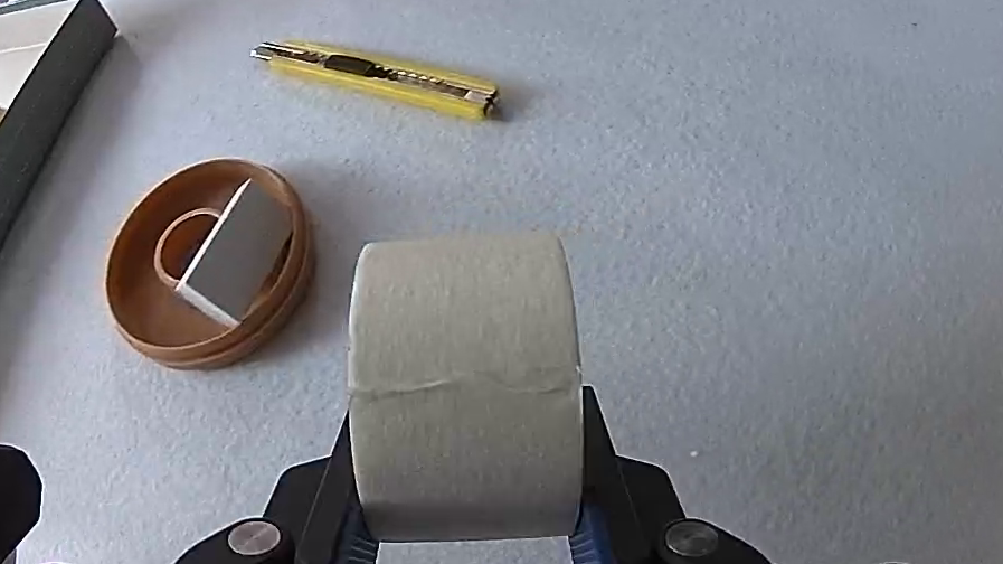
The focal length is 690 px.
i wonder if the white tape roll @ (464, 336) is wider than 10 mm
True or false?
true
The white tape roll @ (464, 336) — real length?
roughly 43 mm
what depth is the white tape roll @ (464, 336) at
roughly 88 mm
